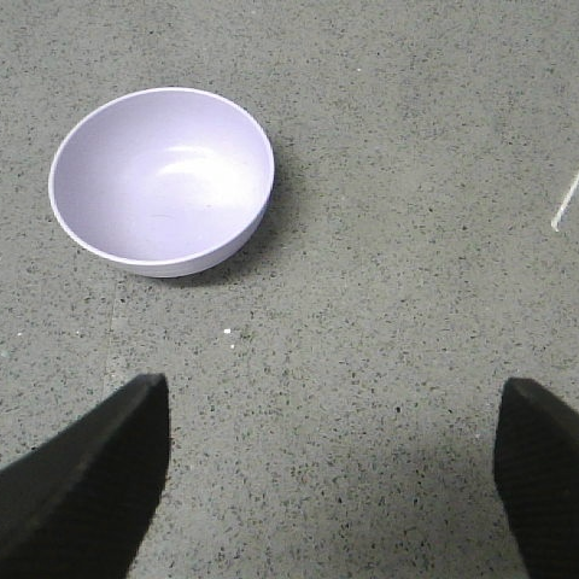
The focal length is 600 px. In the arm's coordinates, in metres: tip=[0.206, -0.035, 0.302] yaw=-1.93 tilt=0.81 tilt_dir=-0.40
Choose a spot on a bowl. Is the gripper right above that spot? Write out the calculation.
Bowl: pixel (163, 175)
Where the gripper would land: (309, 505)
Offset right in the image: about -0.107 m
Offset up in the image: about 0.212 m
Image right, in the arm's axes = (cos(yaw), sin(yaw)) = (cos(-1.93), sin(-1.93)) = (-0.352, -0.936)
Image up, in the arm's axes = (-sin(yaw), cos(yaw)) = (0.936, -0.352)
Move = offset right * image right + offset up * image up = -0.107 * (-0.352, -0.936) + 0.212 * (0.936, -0.352) = (0.236, 0.026) m
New position = tip + move = (0.206, -0.035) + (0.236, 0.026) = (0.442, -0.009) m
Length of the move = sqrt(0.236^2 + 0.026^2) = 0.237 m
Lined up (within 0.02 m)? 0.237 >= 0.02, so no
